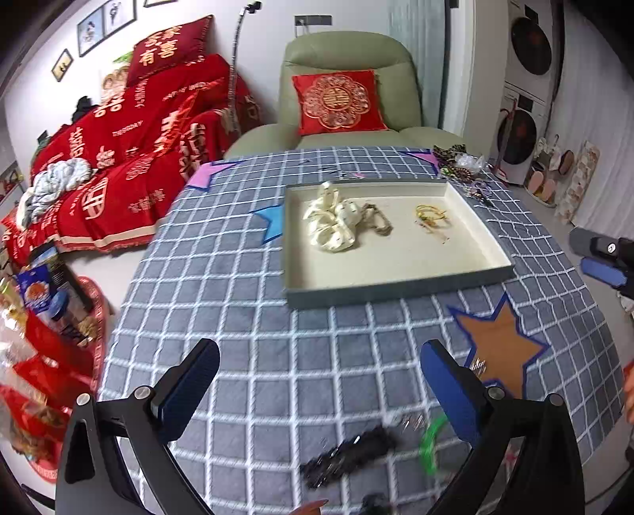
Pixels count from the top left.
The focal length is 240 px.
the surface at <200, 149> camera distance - 833 millimetres
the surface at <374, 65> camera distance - 944 millimetres
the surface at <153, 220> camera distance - 1020 millimetres
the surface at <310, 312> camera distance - 252 millimetres
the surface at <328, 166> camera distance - 478 millimetres
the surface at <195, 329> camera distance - 241 millimetres
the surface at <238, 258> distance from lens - 312 millimetres
